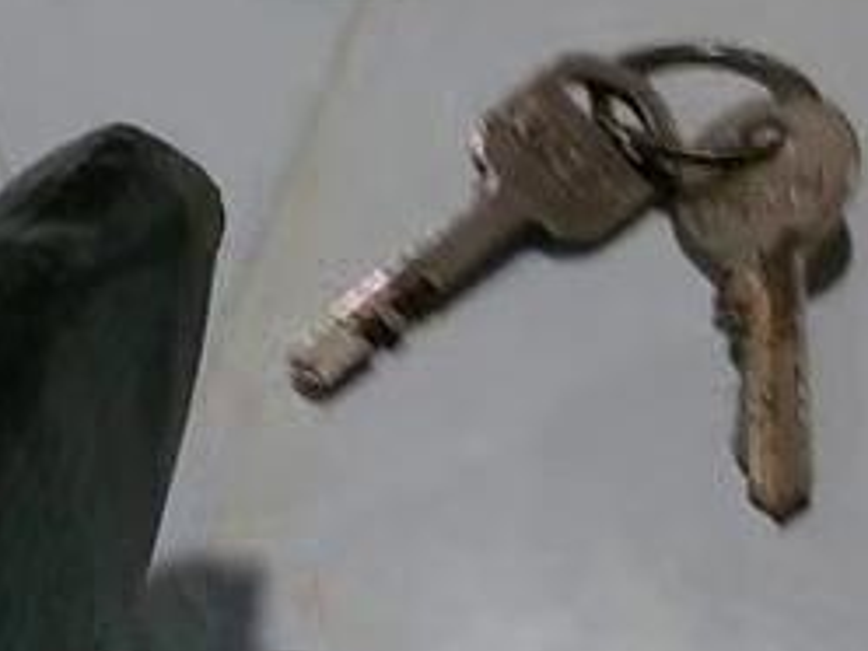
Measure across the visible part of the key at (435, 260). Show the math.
Real size ≈ 5.2 cm
Edges: (291, 369), (655, 96)
Size in pixels = √((655 − 291)² + (369 − 96)²) = 455 px
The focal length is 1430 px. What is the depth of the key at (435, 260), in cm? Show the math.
Distance from the camera = focal length × real size / size in pixels = 1430 × 5.2 / 455 = 16.3 cm
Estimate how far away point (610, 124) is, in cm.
16.4
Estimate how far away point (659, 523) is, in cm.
13.2
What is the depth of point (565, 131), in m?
0.163
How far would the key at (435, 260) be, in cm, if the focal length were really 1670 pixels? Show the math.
Distance from the camera = focal length × real size / size in pixels = 1670 × 5.2 / 455 = 19.1 cm
